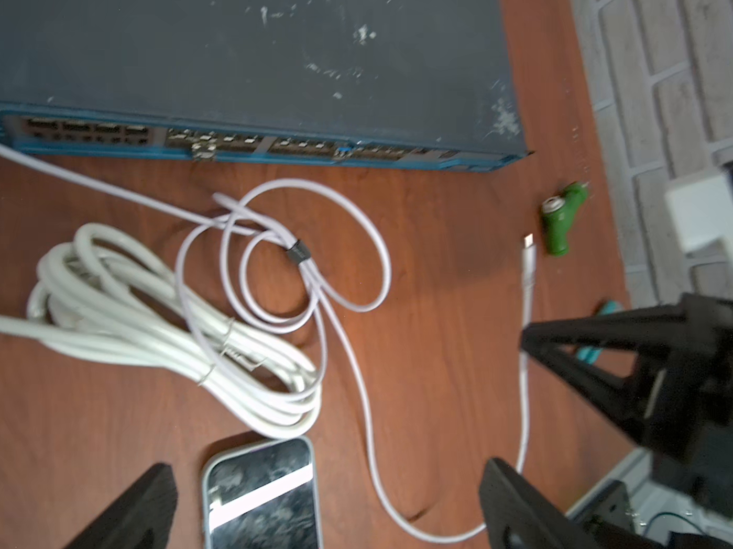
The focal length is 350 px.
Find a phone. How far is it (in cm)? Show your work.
Position in the image: (261, 492)
Endpoints: (204, 515), (318, 505)
Size in pixels = √((318 - 204)² + (515 - 505)²) = 114 px
Physical size ≈ 7.6 cm
Depth = focal length · physical size / size in pixels = 350 · 7.6 / 114 = 23.3 cm
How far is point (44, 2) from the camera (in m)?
0.172
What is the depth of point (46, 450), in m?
0.186
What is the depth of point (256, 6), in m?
0.227
